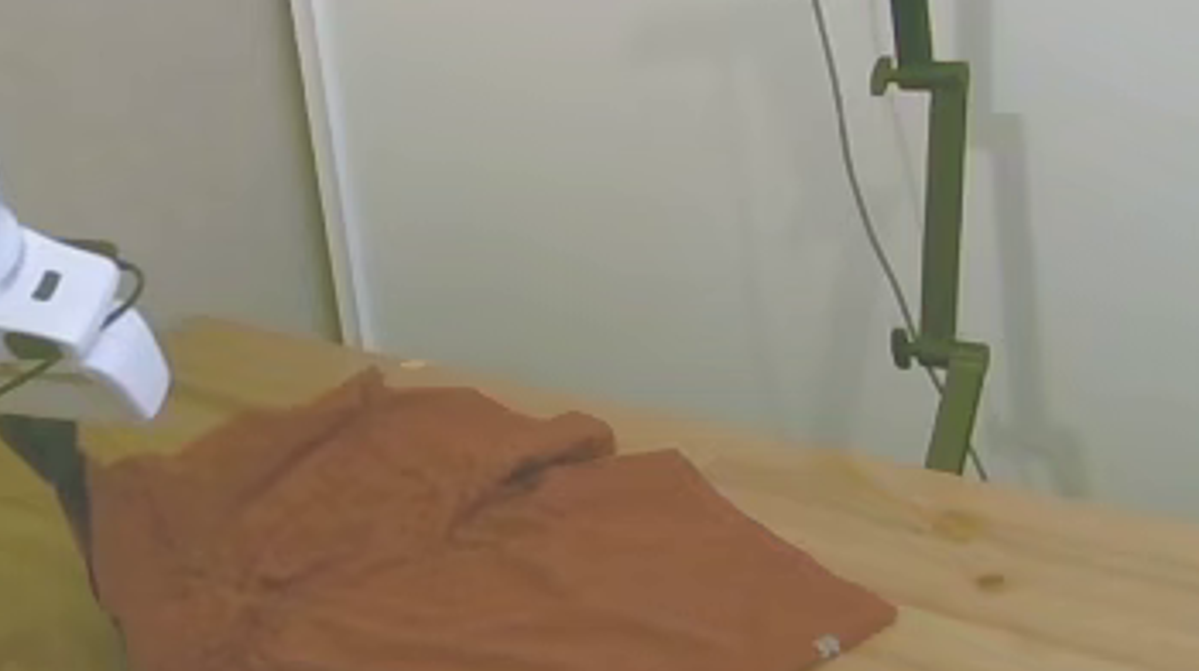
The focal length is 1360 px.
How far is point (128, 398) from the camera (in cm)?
79.4
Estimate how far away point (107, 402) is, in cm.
80.8
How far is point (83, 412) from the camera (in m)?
0.82
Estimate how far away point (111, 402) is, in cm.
80.7
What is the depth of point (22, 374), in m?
0.81
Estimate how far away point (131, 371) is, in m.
0.79
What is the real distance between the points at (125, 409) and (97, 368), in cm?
4.6
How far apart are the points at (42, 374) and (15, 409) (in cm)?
4.5
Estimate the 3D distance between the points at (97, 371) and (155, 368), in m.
0.05
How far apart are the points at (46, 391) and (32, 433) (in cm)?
6.5
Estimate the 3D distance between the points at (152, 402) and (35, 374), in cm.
7.1
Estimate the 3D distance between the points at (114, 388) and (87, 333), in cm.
4.5
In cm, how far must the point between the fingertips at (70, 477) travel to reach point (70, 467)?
3.0
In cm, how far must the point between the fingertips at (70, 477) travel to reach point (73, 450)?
3.6
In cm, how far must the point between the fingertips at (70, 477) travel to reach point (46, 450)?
5.0
